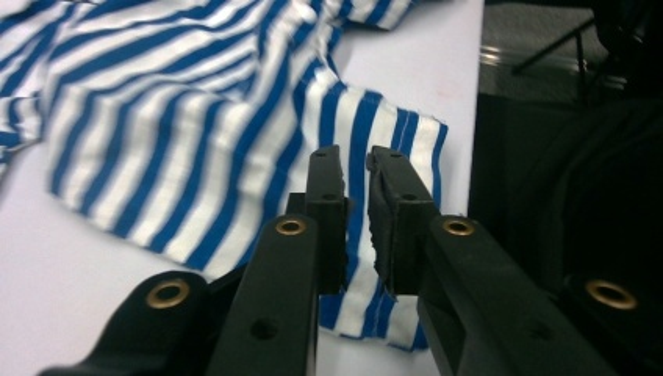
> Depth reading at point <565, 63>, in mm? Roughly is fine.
About 1294 millimetres.
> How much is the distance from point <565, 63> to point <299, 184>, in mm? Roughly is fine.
The distance is about 1538 millimetres.
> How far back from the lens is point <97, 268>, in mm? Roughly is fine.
Looks like 139 millimetres.
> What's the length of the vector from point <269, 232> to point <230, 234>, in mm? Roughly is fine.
It's about 76 millimetres.
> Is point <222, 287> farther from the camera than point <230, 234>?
No
